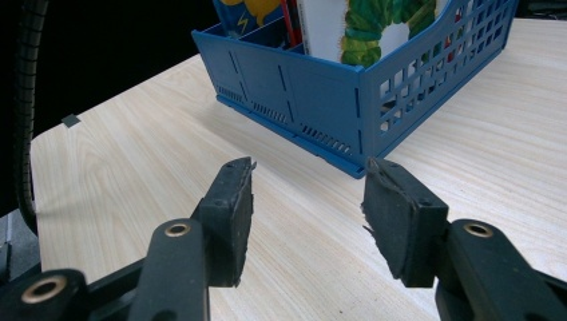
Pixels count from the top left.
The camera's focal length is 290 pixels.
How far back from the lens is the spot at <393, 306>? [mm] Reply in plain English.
Its depth is about 165 mm.

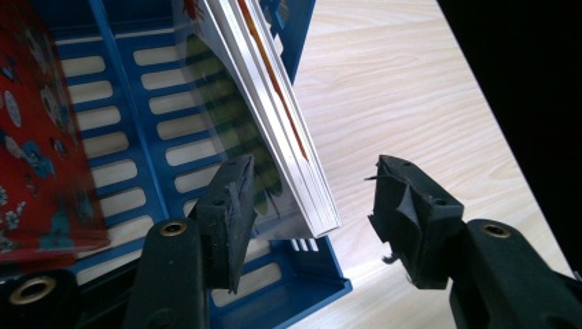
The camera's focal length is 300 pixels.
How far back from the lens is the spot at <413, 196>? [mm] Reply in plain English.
Its depth is about 82 mm.

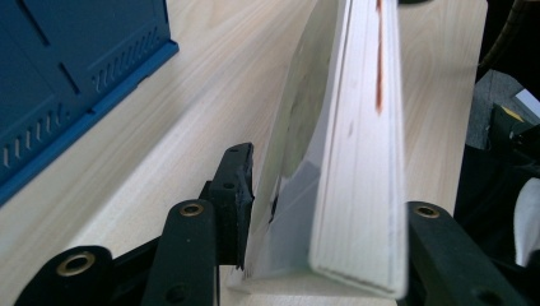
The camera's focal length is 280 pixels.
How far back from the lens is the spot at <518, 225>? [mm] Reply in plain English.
Its depth is about 248 mm.

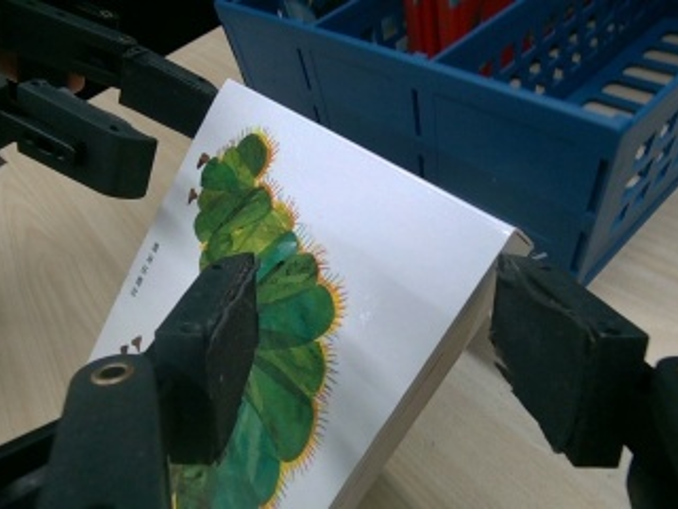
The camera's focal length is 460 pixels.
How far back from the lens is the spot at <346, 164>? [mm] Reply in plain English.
Its depth is about 117 mm.

